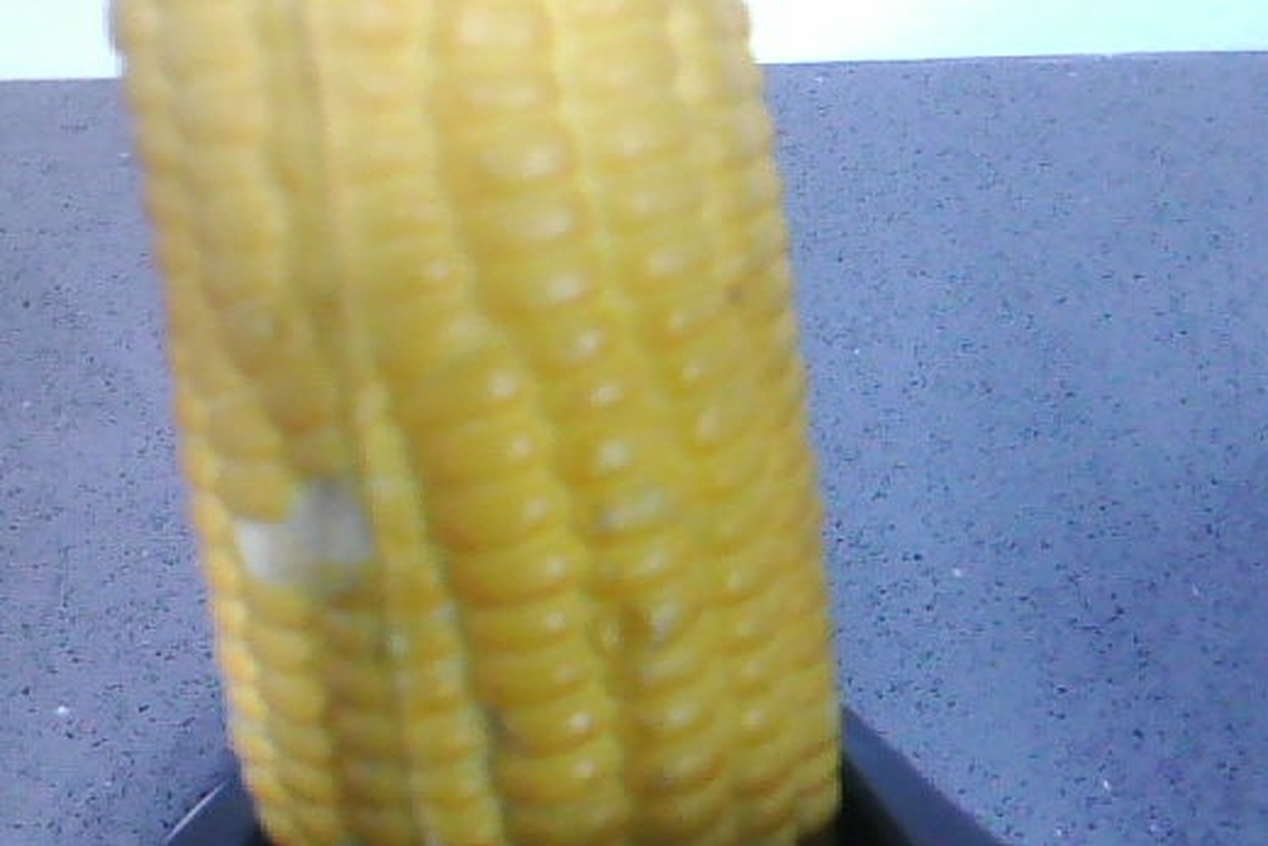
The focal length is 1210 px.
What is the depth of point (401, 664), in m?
0.09
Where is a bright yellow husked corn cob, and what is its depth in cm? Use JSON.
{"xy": [464, 196], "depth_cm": 7.7}
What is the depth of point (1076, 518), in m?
0.44
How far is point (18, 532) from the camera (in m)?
0.45
